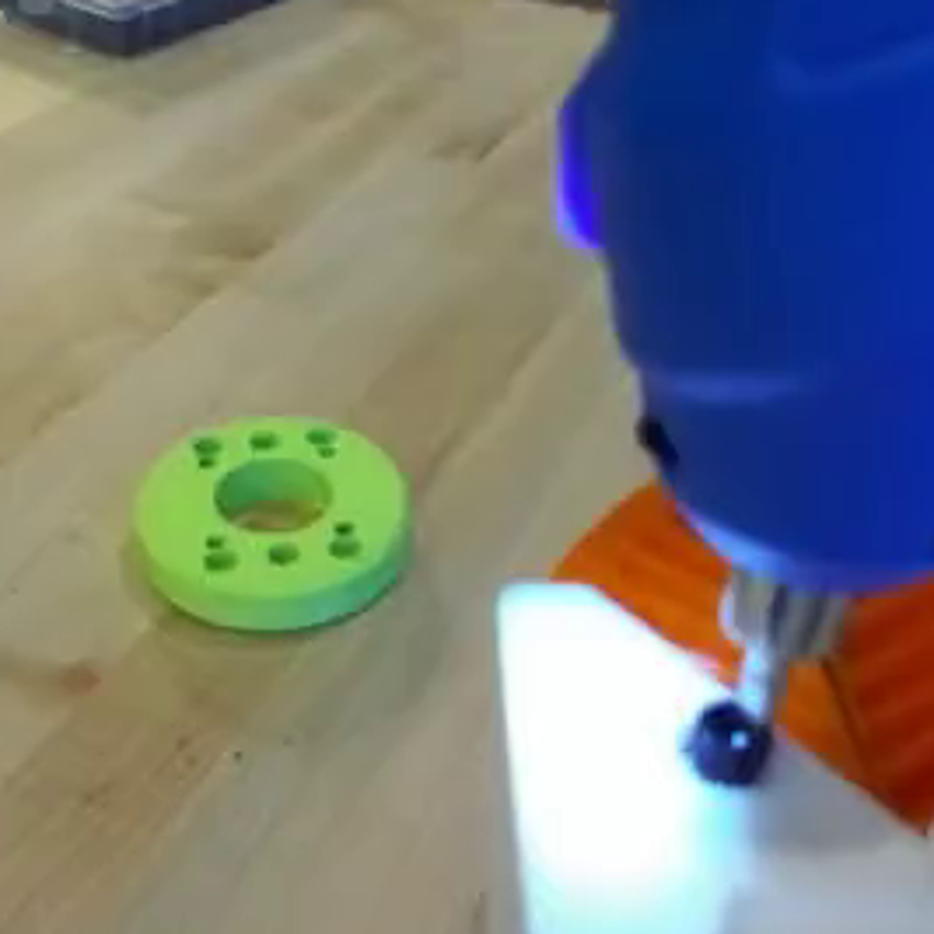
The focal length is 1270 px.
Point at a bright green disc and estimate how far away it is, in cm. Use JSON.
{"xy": [267, 512], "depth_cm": 43.4}
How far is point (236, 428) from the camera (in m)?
0.44
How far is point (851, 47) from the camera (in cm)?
7.4
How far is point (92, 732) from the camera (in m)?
0.36
